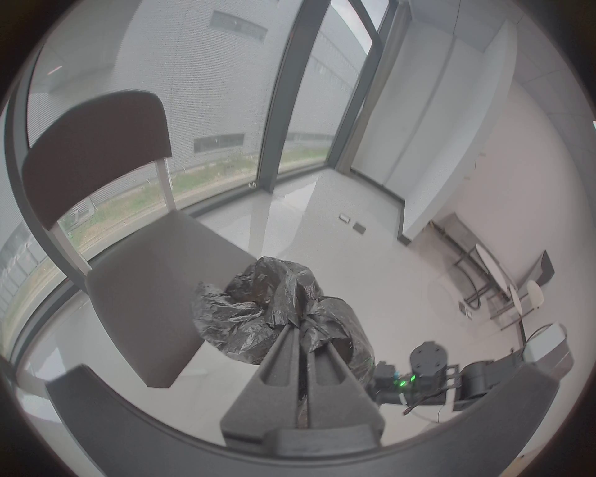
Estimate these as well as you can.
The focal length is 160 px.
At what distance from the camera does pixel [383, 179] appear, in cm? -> It's about 234.3 centimetres away.
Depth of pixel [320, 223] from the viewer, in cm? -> 132.9 centimetres from the camera.
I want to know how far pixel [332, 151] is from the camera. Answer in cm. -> Roughly 226.4 centimetres from the viewpoint.
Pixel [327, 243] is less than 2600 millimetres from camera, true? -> Yes.
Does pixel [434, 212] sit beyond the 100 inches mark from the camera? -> No.
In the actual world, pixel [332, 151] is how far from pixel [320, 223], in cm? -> 157.4 centimetres
